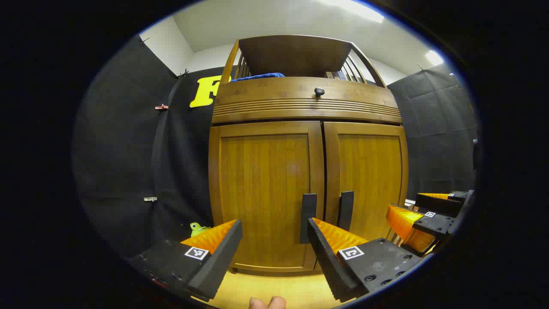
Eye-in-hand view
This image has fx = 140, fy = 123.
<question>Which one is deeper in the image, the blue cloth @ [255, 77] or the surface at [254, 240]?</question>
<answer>the blue cloth @ [255, 77]</answer>
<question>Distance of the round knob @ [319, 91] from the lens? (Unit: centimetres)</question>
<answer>30.8 cm</answer>
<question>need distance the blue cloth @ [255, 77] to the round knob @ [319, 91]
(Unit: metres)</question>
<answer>0.223 m</answer>
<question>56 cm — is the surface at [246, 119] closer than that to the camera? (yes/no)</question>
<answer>yes</answer>
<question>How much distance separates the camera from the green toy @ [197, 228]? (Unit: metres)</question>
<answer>0.411 m</answer>
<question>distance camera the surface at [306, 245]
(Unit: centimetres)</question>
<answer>29.8 cm</answer>
